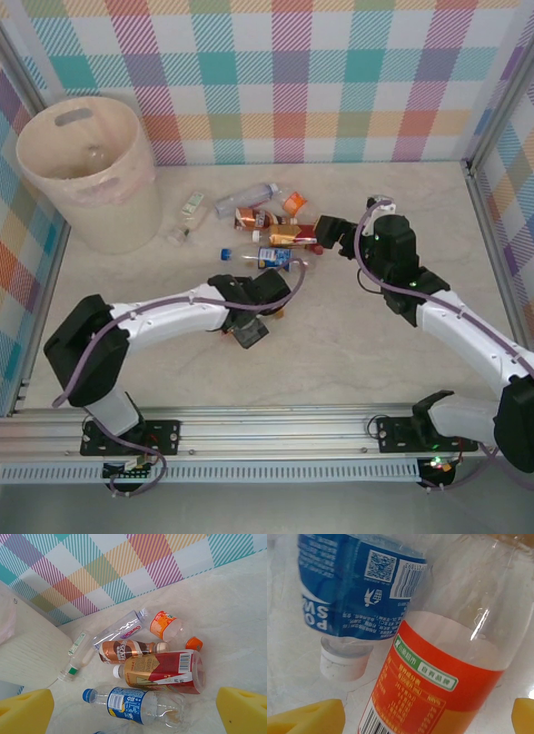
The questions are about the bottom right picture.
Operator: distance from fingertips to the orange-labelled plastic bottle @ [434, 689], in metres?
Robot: Looks like 0.014 metres.
